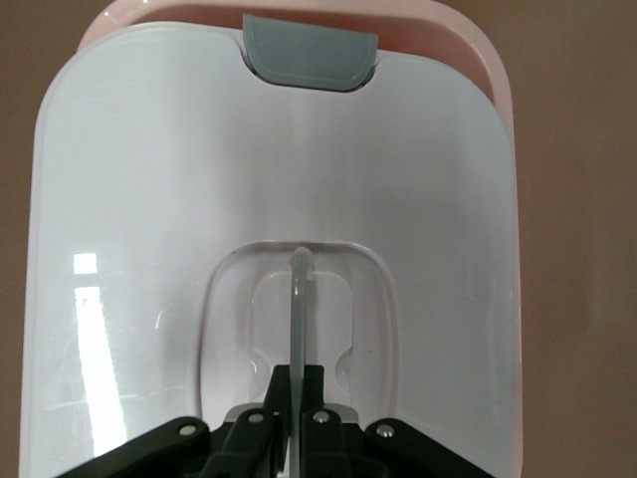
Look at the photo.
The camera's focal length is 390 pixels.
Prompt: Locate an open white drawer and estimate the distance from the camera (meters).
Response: I don't see an open white drawer.

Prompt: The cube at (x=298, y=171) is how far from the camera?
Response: I can't see the cube here.

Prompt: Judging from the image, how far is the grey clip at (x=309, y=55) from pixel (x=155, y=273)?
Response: 0.132 meters

